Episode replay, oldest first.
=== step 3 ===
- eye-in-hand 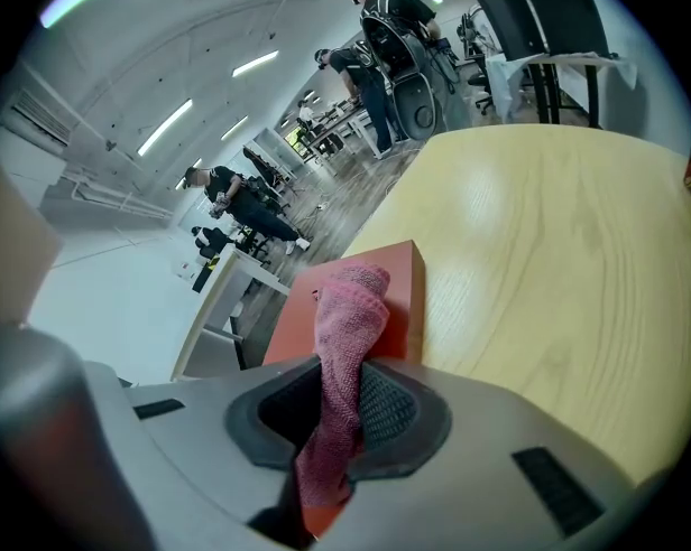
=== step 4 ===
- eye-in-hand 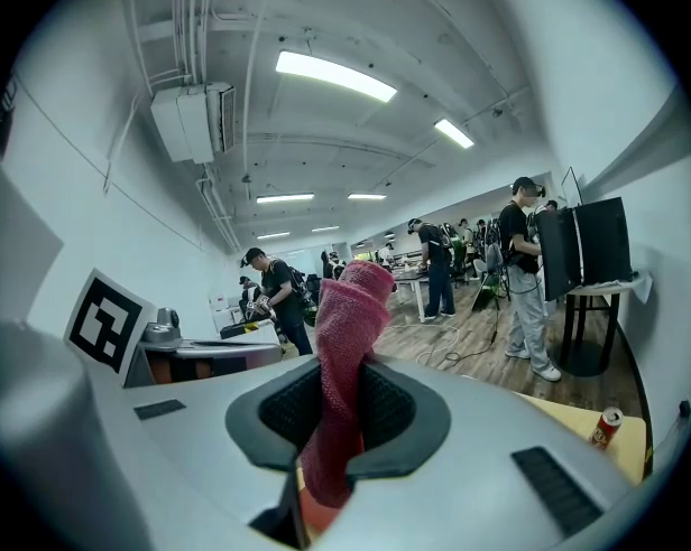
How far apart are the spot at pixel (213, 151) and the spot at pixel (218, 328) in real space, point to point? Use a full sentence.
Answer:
The estimated distance from the spot at pixel (218, 328) to the spot at pixel (213, 151) is 284.4 cm.
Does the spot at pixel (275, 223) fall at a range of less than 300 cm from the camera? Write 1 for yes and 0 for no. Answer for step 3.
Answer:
1
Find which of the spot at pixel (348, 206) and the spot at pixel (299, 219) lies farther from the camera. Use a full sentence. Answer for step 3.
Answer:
Given the spot at pixel (348, 206) and the spot at pixel (299, 219), the farther one from the lens is the spot at pixel (299, 219).
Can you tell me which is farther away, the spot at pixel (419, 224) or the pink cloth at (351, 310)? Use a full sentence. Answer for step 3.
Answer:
Of the spot at pixel (419, 224) and the pink cloth at (351, 310), the one sitting further away is the spot at pixel (419, 224).
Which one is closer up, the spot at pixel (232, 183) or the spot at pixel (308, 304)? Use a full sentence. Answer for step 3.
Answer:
In the comparison between the spot at pixel (232, 183) and the spot at pixel (308, 304), the closer to the camera is the spot at pixel (308, 304).
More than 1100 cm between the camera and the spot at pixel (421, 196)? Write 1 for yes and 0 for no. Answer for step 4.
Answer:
0
